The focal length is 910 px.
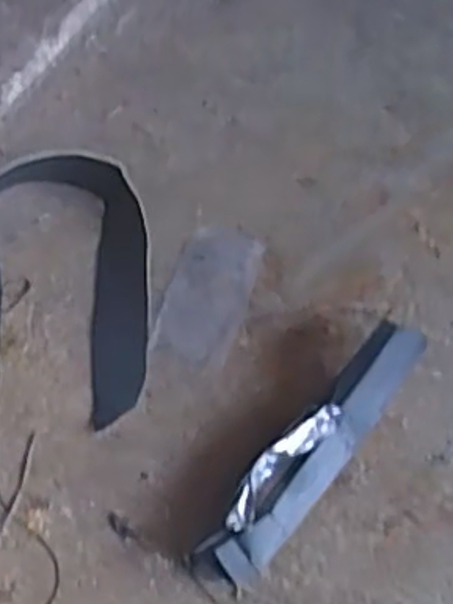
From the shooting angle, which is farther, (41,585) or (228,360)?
(228,360)

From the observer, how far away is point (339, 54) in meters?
0.707

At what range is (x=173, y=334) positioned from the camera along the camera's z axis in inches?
22.20

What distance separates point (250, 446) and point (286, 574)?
7.5cm

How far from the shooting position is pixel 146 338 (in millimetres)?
560

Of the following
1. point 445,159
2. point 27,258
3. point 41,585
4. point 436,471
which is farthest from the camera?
point 445,159

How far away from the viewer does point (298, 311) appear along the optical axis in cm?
58.1

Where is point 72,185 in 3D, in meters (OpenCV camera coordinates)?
(-0.104, -0.078, 0.618)

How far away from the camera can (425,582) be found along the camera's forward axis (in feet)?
1.605

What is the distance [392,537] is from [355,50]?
15.08 inches

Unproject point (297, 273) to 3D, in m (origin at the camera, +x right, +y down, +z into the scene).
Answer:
(0.045, -0.018, 0.593)

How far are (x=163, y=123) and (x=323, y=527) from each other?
0.313m

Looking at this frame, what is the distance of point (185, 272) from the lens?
0.590 m

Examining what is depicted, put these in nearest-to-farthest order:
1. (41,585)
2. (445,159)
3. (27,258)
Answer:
1. (41,585)
2. (27,258)
3. (445,159)

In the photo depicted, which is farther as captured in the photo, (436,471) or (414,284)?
(414,284)

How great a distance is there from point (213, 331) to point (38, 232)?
0.452ft

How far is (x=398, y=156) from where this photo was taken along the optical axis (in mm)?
662

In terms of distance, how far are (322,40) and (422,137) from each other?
114 mm

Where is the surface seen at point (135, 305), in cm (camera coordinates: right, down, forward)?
(-5.8, 0.2, 57.4)

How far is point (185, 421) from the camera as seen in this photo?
0.532m

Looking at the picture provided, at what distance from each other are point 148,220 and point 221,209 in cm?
5.2

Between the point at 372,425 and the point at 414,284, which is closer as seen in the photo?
the point at 372,425

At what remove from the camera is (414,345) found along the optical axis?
553 mm
